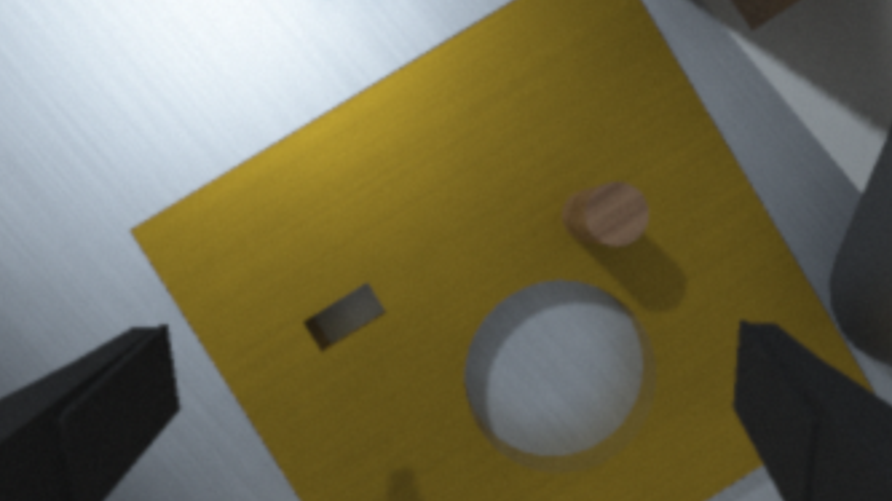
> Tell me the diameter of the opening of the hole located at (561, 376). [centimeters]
Approximately 4.7 centimetres.
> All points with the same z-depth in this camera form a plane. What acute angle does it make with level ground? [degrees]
Approximately 2°.
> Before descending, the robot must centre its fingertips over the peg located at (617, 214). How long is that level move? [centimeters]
Approximately 4.0 centimetres.
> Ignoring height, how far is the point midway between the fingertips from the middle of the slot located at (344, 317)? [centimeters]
Approximately 2.6 centimetres.
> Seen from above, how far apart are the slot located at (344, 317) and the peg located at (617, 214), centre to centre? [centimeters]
Approximately 6.4 centimetres.
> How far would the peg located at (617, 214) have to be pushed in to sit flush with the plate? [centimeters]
Approximately 3.4 centimetres.
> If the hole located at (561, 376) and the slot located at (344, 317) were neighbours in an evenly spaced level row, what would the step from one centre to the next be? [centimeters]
Approximately 5.5 centimetres.
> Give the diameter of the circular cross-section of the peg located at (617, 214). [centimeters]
Approximately 1.3 centimetres.
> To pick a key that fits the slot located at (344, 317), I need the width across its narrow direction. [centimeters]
Approximately 0.9 centimetres.
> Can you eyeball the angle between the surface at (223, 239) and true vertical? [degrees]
Approximately 90°.
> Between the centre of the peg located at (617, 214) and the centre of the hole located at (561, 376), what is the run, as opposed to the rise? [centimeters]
Approximately 4.0 centimetres.
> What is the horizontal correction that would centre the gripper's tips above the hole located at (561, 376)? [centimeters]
Approximately 3.1 centimetres.
